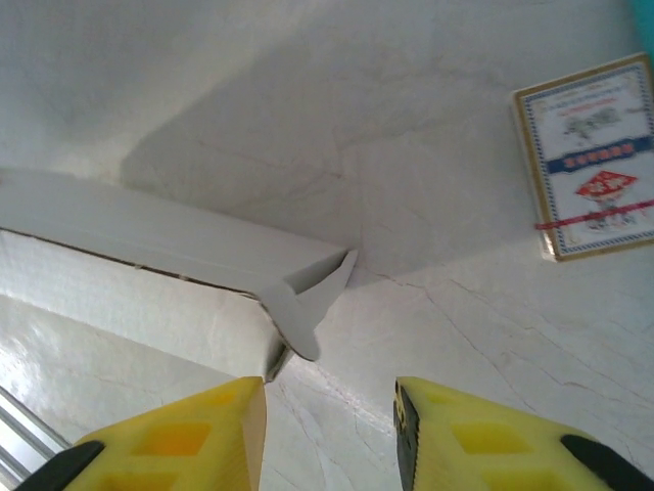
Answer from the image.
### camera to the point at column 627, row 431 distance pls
0.210 metres

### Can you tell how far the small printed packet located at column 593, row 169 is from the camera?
0.191 metres

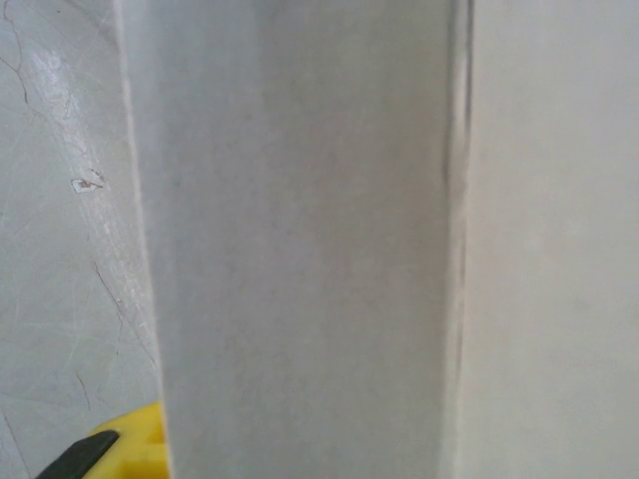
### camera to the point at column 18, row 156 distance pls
0.156 metres

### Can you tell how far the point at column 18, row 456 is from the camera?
0.179 metres

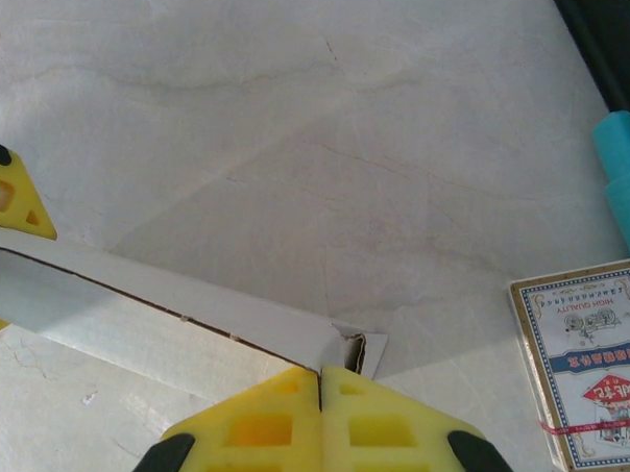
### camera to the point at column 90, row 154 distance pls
0.309 metres

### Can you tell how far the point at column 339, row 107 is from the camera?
0.271 metres

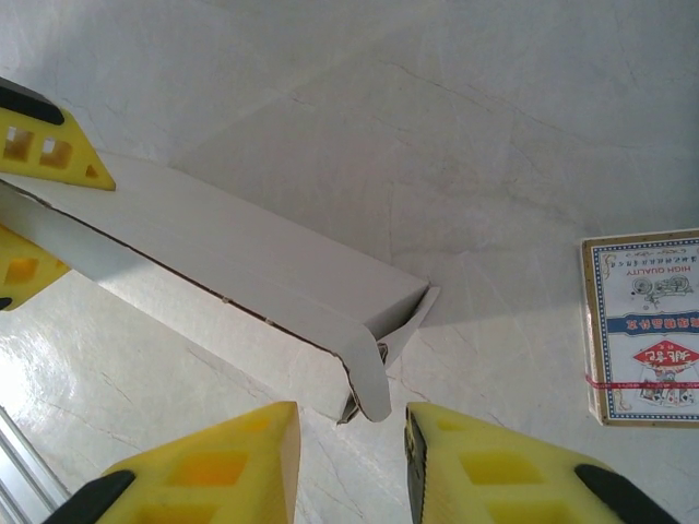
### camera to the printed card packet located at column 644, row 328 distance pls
0.194 metres

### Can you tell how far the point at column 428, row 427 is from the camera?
0.078 metres

